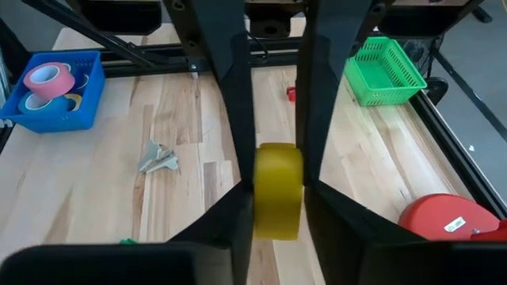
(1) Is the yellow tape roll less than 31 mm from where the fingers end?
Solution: Yes.
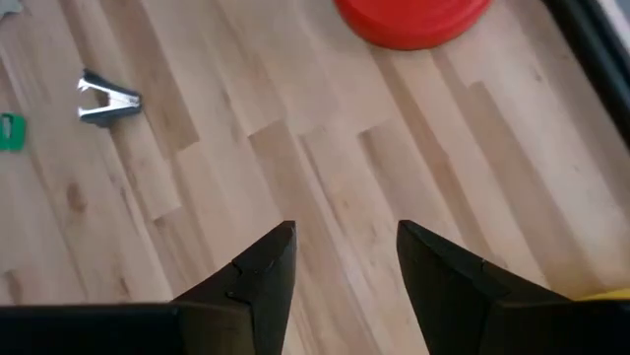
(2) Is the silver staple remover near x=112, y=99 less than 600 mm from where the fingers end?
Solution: Yes.
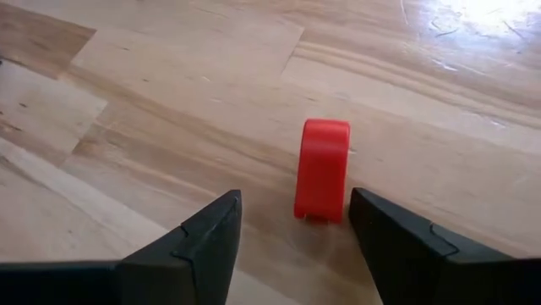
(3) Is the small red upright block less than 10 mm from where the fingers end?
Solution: No.
